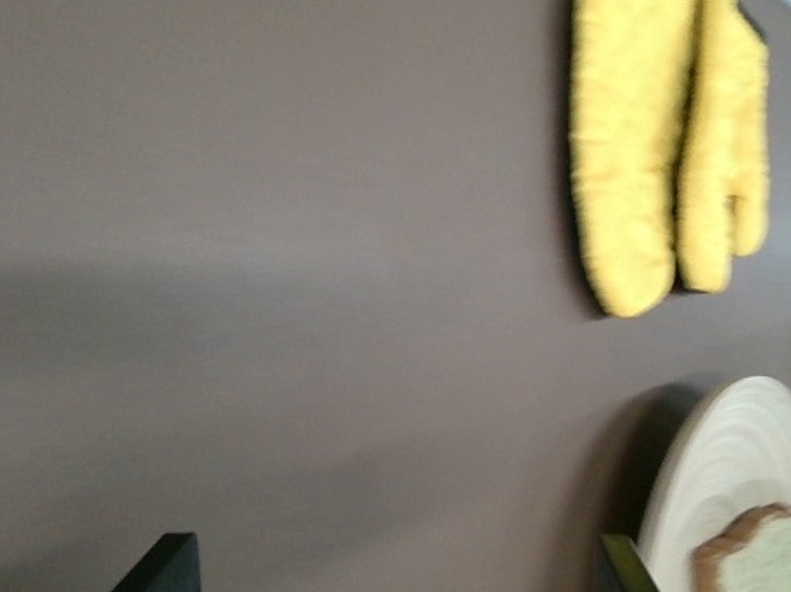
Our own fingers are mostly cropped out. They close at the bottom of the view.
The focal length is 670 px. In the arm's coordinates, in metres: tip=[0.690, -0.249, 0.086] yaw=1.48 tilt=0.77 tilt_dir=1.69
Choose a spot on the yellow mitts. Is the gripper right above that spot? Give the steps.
Yellow mitts: at (660, 107)
Spot straight below the gripper: (229, 516)
Offset right in the image ≈ 0.268 m
Offset up in the image ≈ 0.204 m
Image right, in the arm's axes = (cos(yaw), sin(yaw)) = (cos(1.48), sin(1.48)) = (0.091, 0.996)
Image up, in the arm's axes = (-sin(yaw), cos(yaw)) = (-0.996, 0.091)
Move = offset right * image right + offset up * image up = 0.268 * (0.091, 0.996) + 0.204 * (-0.996, 0.091) = (-0.179, 0.285) m
New position = tip + move = (0.690, -0.249) + (-0.179, 0.285) = (0.511, 0.036) m
Distance to move = sqrt((-0.179)^2 + 0.285^2) = 0.337 m
Lined up (within 0.02 m)? 0.337 >= 0.02, so no
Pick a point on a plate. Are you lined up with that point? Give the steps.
Plate: at (707, 487)
Spot straight below the gripper: (229, 516)
Offset right in the image ≈ 0.302 m
Offset up in the image ≈ -0.029 m (measured parallel to the ground, though from here the point appears above the landing spot)
Image right, in the arm's axes = (cos(yaw), sin(yaw)) = (cos(1.48), sin(1.48)) = (0.091, 0.996)
Image up, in the arm's axes = (-sin(yaw), cos(yaw)) = (-0.996, 0.091)
Move = offset right * image right + offset up * image up = 0.302 * (0.091, 0.996) + (-0.029) * (-0.996, 0.091) = (0.056, 0.298) m
New position = tip + move = (0.690, -0.249) + (0.056, 0.298) = (0.746, 0.049) m
Distance to move = sqrt(0.056^2 + 0.298^2) = 0.303 m
Lined up (within 0.02 m)? 0.303 >= 0.02, so no
